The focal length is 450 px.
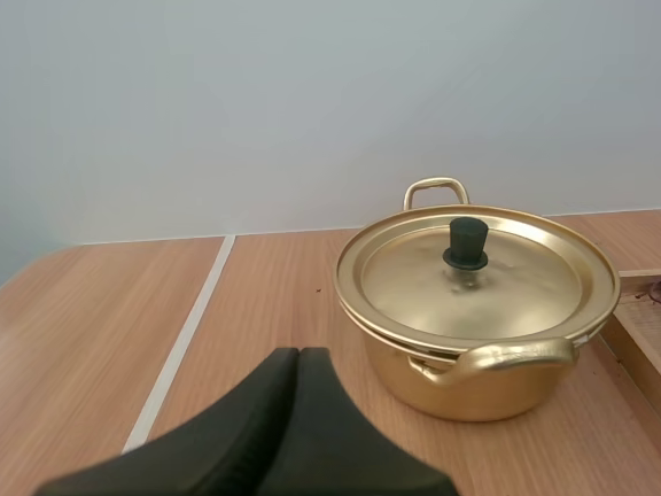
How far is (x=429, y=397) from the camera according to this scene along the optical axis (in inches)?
9.95

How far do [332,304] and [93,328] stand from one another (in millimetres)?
202

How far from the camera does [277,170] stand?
1.545 feet

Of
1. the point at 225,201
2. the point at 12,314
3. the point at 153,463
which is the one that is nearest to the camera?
the point at 153,463

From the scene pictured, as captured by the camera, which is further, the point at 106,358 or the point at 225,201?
the point at 225,201

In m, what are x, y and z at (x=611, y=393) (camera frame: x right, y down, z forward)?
(0.176, 0.091, 0.269)

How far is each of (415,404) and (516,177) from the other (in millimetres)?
296

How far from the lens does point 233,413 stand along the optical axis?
0.08 m

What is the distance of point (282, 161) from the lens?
0.47 m

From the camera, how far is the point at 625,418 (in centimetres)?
25.3

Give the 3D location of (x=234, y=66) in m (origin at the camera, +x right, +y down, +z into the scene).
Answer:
(-0.089, -0.169, 0.419)

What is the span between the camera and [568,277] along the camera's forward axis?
262 millimetres

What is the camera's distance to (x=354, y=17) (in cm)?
39.3

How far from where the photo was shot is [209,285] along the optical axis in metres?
0.42

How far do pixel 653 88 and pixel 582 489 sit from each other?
0.38m

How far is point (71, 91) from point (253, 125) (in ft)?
0.57

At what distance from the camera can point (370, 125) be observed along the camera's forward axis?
17.40 inches

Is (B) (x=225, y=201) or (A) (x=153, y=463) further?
(B) (x=225, y=201)

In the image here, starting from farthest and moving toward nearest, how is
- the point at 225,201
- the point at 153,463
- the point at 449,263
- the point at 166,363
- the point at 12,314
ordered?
1. the point at 225,201
2. the point at 12,314
3. the point at 166,363
4. the point at 449,263
5. the point at 153,463

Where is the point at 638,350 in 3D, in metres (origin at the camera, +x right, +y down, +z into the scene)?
(0.193, 0.064, 0.269)

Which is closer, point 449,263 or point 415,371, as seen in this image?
point 415,371

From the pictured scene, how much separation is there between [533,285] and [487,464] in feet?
0.34

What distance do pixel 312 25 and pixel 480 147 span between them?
0.20m
